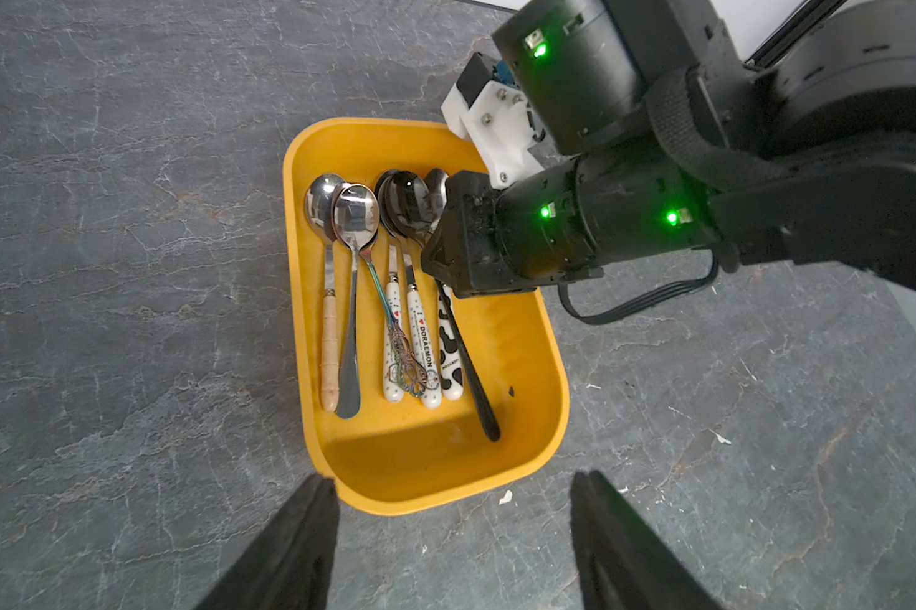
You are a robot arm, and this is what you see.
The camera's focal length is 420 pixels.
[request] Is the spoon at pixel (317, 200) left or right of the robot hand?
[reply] left
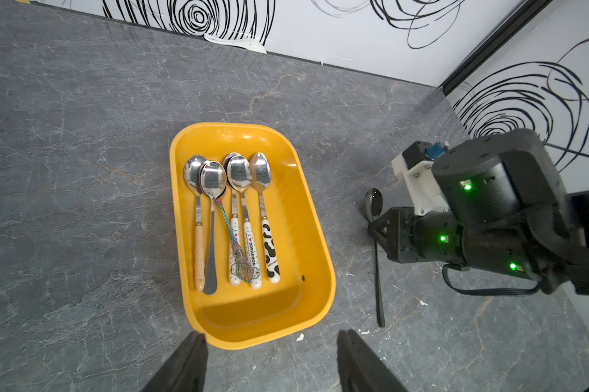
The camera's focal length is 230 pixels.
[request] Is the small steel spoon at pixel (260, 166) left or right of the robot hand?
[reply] left
